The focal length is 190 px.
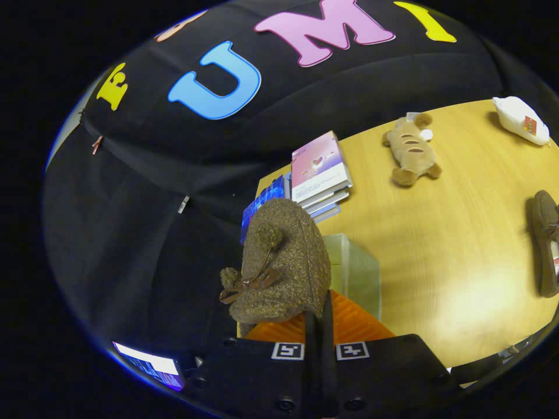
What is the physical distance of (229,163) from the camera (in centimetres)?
86.4

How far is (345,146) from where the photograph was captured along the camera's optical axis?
613 mm

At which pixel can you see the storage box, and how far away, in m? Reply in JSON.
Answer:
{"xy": [358, 270], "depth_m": 0.245}

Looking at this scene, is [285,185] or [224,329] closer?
[285,185]

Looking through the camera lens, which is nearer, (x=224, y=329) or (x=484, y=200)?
(x=484, y=200)

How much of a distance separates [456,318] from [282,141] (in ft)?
2.724

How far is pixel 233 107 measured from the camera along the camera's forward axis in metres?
0.588

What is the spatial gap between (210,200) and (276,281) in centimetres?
95.2

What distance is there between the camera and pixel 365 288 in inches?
9.92

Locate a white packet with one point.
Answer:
(522, 119)

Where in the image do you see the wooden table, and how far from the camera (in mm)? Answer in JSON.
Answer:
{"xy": [468, 244], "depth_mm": 217}

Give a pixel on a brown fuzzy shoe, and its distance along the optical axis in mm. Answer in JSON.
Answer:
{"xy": [282, 262], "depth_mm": 133}

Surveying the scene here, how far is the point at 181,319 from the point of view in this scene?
27.55 inches

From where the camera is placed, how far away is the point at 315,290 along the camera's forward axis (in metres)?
0.113

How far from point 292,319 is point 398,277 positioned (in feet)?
1.019

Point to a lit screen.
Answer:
(151, 363)

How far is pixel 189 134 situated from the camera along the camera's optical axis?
0.694 m

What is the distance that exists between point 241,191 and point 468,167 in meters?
0.992

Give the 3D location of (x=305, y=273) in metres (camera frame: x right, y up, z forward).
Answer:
(0.016, -0.049, 0.122)

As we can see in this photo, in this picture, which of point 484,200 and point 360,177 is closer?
point 484,200

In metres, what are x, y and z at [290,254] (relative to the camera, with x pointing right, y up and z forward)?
(0.007, -0.037, 0.136)

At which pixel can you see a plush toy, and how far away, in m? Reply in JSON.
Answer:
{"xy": [411, 152], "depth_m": 0.335}

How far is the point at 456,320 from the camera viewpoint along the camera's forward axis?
0.537 feet
